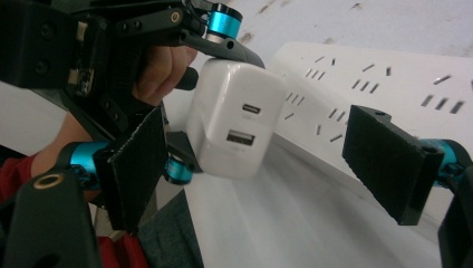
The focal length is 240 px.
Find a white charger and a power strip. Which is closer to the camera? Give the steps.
White charger: at (240, 91), depth ≈ 9.4 cm
Power strip: at (414, 86), depth ≈ 13.4 cm
Depths: 9.4 < 13.4
Closer to the camera: white charger
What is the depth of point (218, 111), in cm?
9.5
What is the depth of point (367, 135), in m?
0.093
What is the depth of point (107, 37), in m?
0.142
